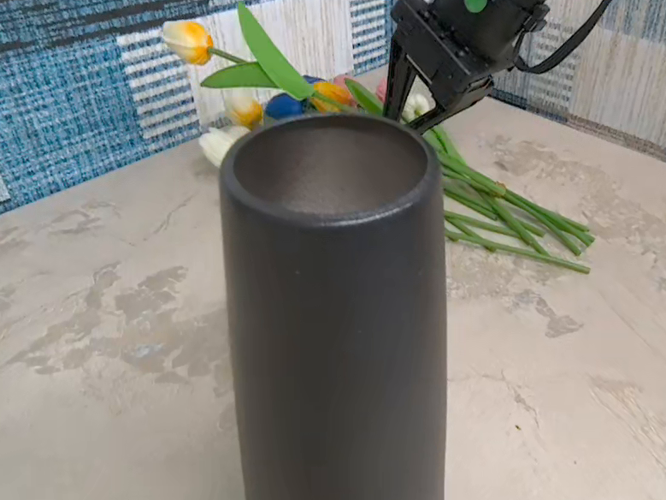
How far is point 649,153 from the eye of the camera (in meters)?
0.687

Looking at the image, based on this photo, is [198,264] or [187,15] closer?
[198,264]

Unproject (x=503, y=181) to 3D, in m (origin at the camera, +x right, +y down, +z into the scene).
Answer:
(0.186, -0.069, 0.599)

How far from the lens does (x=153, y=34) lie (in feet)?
2.178

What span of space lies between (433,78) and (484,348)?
182mm

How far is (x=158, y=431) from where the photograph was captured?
1.251 feet

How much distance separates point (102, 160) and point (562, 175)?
1.631ft

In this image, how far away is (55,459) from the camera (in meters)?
0.372

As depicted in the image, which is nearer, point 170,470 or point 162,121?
point 170,470

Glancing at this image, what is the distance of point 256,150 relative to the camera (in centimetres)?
19.9

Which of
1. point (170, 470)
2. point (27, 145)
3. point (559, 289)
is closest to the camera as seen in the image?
point (170, 470)

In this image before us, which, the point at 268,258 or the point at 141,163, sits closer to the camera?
the point at 268,258

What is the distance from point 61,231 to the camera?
21.99 inches

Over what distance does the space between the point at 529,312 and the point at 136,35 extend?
1.590 ft

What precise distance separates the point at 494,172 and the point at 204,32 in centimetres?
34.7

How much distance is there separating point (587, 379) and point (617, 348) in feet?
0.140

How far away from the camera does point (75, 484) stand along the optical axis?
1.169 ft

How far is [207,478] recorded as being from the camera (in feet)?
1.152

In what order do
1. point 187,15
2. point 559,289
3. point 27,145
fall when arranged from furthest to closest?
1. point 187,15
2. point 27,145
3. point 559,289

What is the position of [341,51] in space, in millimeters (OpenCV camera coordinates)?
(20, -263, 842)

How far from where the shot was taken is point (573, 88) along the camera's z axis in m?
0.734

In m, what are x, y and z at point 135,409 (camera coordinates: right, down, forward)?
(-0.122, 0.097, 0.396)

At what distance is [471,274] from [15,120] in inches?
17.67
